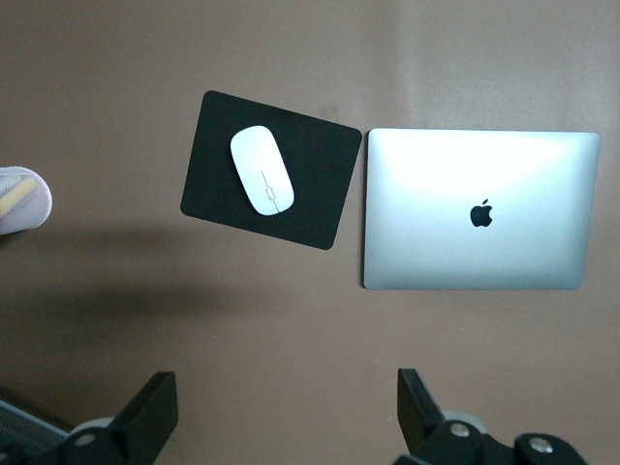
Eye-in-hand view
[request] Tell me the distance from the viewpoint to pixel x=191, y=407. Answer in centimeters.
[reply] Around 53.8 cm.
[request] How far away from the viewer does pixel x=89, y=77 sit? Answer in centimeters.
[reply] Its depth is about 46.1 cm.
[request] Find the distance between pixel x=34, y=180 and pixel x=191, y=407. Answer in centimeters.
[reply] Best guess: 36.9 cm.
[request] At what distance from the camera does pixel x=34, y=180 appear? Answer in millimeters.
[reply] Pixel x=34, y=180 sits about 470 mm away.
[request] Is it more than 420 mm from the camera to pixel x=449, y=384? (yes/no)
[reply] yes
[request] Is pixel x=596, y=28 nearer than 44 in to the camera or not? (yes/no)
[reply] yes
